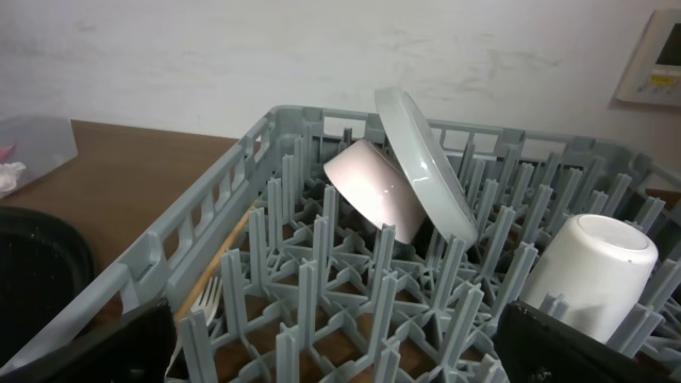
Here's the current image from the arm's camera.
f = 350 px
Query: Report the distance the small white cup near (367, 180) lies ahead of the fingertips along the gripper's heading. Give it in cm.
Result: approximately 22.7cm
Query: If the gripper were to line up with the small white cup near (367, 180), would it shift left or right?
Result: right
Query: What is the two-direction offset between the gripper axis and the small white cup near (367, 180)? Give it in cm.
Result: right: 2.7cm / down: 5.4cm
